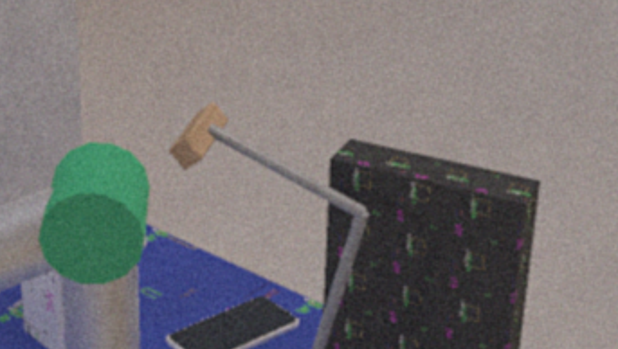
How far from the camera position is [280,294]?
153.1 centimetres

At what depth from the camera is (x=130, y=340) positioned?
0.92 meters

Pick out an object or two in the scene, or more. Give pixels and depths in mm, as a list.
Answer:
- box (429,288): 1247 mm
- phone (231,331): 1439 mm

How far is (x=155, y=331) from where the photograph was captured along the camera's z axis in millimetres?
1445

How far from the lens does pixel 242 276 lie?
1564mm

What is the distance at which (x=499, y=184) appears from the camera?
119.6cm

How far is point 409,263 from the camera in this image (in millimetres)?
1244

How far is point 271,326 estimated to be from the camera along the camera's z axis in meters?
1.45

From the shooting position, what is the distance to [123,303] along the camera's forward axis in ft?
2.94
